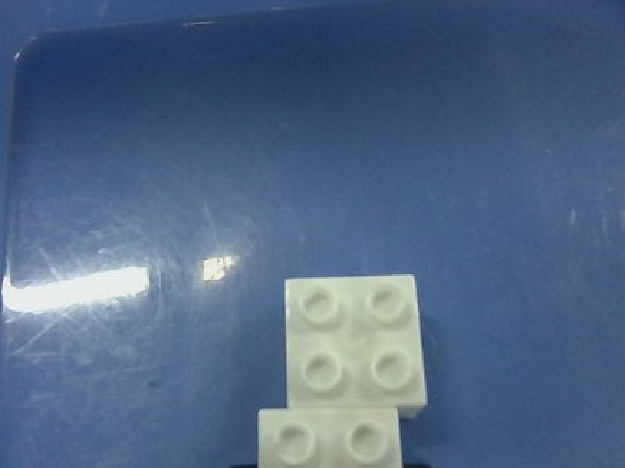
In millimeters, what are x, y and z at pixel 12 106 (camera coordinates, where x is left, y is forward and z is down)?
(92, 202, -39)

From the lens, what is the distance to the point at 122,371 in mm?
170

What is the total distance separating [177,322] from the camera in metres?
0.176

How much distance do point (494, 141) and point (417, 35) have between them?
0.044 meters

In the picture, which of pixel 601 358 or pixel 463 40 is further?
pixel 463 40

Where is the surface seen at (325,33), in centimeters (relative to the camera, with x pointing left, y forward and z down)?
(-0.4, 21.5, -6.4)

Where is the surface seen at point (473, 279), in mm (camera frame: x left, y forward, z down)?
(-43, 181, 12)

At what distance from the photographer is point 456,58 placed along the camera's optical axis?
0.693 ft

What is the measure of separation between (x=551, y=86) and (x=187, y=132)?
11.1 centimetres

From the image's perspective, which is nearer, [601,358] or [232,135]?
[601,358]

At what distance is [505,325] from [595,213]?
0.143 ft

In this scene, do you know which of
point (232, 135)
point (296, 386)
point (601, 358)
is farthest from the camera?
point (232, 135)

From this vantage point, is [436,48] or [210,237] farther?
[436,48]

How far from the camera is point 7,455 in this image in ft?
0.529

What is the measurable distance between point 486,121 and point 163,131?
9.7 centimetres

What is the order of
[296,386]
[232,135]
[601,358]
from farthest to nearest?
[232,135]
[601,358]
[296,386]

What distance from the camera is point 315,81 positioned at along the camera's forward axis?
20.8 cm

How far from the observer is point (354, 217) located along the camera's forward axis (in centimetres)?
18.9

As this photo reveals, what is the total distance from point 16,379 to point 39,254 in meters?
0.035

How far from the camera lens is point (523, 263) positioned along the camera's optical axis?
0.601 feet

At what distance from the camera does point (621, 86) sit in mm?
207

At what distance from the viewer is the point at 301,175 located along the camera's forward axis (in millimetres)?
194
